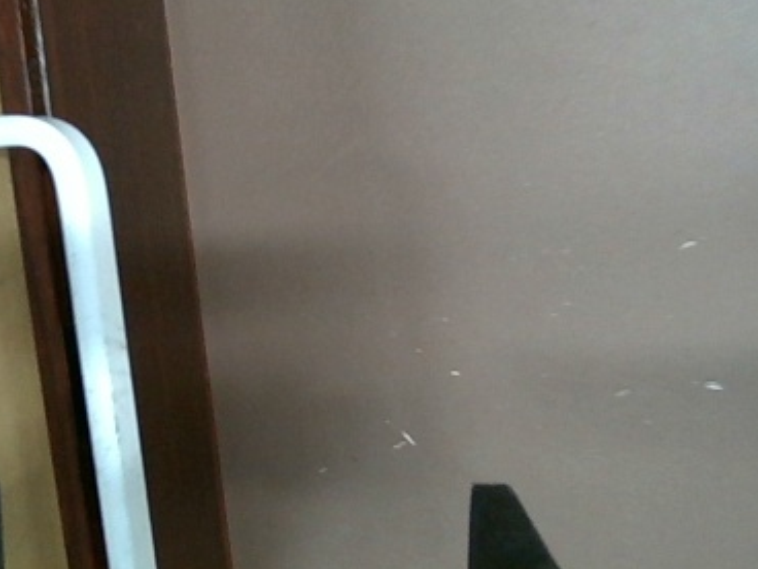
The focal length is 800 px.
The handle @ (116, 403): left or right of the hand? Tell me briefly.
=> The handle @ (116, 403) is positioned to the gripper's left.
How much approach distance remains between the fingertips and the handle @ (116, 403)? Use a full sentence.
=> The forward offset of the handle @ (116, 403) from the gripper's fingertips along the gripper's axis is 0.035 metres.
